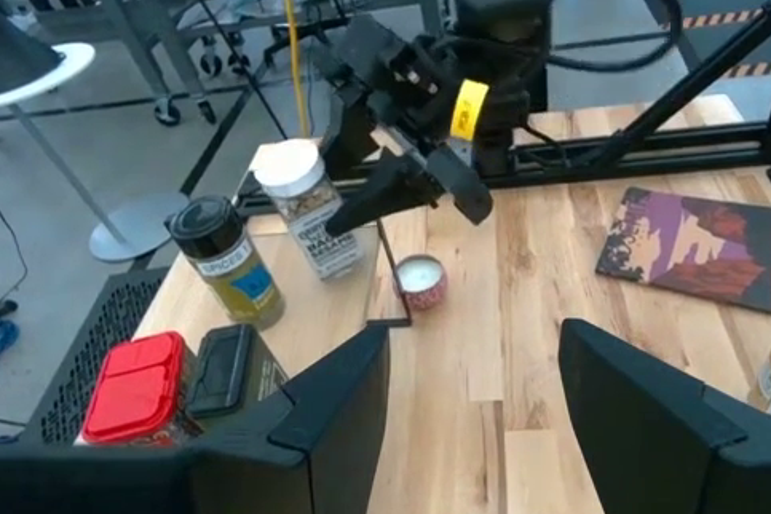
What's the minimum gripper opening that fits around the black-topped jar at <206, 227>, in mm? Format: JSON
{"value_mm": 42}
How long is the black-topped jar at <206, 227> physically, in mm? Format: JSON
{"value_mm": 111}
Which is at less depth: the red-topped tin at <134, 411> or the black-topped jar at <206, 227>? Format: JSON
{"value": "red-topped tin"}
